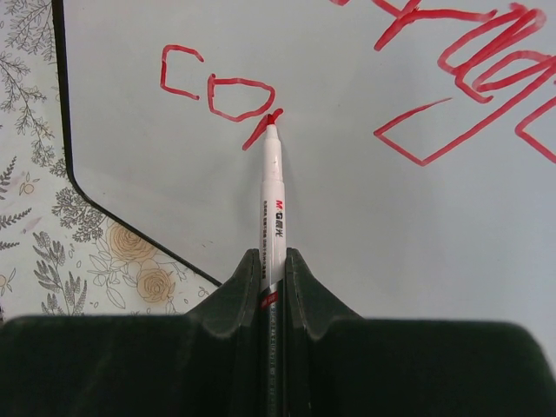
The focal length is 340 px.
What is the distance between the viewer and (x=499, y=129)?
0.405 ft

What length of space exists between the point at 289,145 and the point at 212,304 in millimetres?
100

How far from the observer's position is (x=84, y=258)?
26.7 cm

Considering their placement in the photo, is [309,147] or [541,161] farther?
[309,147]

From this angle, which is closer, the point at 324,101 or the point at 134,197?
the point at 324,101

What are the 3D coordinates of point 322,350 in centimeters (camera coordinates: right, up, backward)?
(0.5, -1.6, -3.9)

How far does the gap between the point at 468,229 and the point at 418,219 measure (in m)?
0.022

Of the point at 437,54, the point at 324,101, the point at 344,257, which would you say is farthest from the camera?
the point at 344,257

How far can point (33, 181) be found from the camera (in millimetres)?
269

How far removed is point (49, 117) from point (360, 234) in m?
0.263

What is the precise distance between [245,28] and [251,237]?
131 millimetres

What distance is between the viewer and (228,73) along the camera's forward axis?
0.152 m

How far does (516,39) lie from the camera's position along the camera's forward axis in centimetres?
10.6

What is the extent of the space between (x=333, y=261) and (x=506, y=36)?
0.133 meters

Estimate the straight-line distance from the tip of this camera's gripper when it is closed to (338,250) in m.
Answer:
0.057

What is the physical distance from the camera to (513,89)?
0.374ft

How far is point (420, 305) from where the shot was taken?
0.190m

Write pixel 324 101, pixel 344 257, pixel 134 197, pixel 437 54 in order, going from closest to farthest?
1. pixel 437 54
2. pixel 324 101
3. pixel 344 257
4. pixel 134 197

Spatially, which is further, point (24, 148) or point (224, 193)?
point (24, 148)

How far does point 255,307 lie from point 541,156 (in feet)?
0.387

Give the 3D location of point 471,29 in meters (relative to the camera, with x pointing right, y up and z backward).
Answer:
(0.062, 0.059, -0.108)

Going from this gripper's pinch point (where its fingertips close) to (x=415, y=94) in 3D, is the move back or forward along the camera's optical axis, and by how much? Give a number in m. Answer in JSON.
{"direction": "back", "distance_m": 0.022}

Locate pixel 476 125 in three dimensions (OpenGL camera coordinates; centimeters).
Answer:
(7.4, 3.2, -12.6)

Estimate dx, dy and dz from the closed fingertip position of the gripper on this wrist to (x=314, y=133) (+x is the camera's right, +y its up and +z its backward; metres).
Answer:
(0.018, 0.055, -0.005)

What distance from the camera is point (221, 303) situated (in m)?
0.082

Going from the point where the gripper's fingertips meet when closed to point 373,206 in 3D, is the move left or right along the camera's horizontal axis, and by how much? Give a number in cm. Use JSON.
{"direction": "right", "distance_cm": 4.8}

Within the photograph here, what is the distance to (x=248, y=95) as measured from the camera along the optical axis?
0.510 feet
